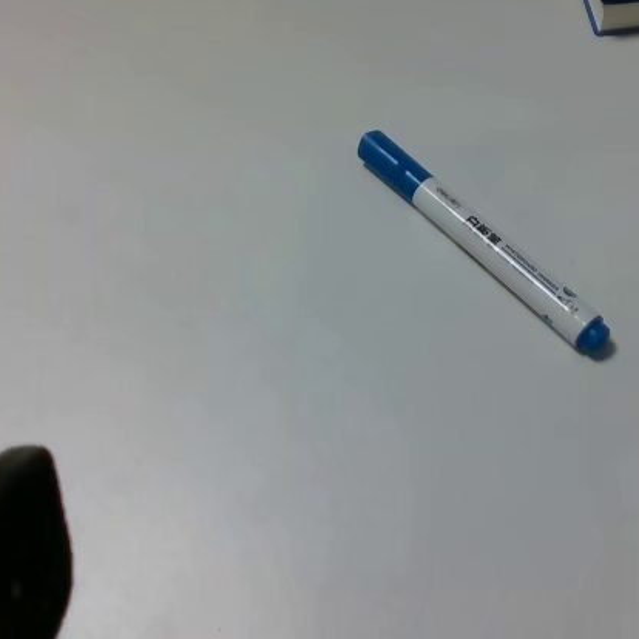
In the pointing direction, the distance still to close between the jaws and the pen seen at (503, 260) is 9.8 in.
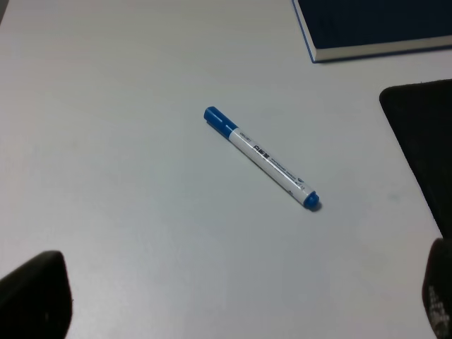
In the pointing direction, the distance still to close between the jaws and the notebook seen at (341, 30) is 15.6 in.
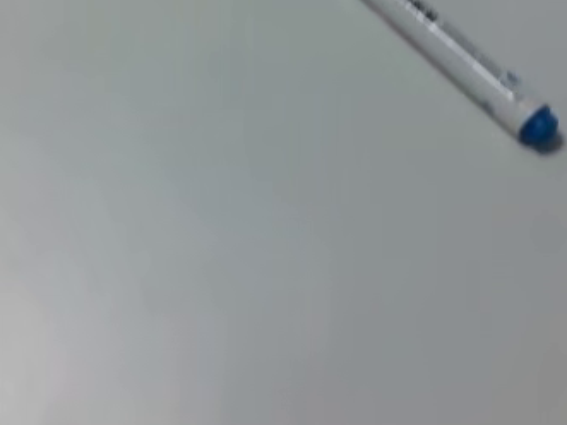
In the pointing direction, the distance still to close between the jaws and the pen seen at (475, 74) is 9.4 in.
